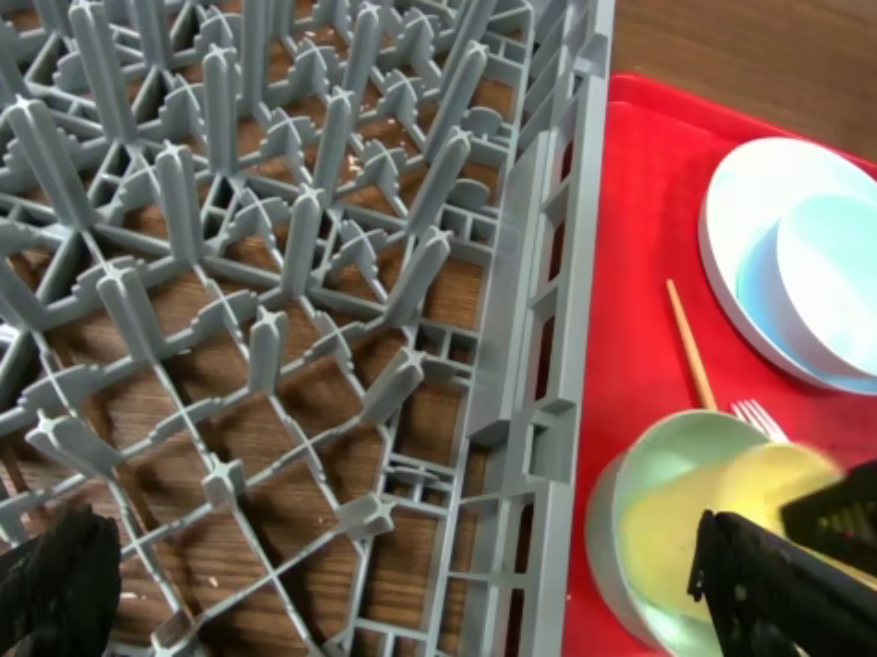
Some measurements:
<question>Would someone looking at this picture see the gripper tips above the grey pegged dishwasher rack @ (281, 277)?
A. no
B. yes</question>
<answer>A. no</answer>
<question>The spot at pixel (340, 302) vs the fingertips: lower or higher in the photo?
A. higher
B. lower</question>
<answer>A. higher</answer>
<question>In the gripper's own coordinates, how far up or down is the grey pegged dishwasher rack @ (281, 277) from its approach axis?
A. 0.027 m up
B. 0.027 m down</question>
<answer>B. 0.027 m down</answer>
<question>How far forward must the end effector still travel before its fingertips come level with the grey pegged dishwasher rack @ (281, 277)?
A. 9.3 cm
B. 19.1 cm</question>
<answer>B. 19.1 cm</answer>
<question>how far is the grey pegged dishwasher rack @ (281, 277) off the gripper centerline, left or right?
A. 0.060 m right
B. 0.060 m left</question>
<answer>B. 0.060 m left</answer>
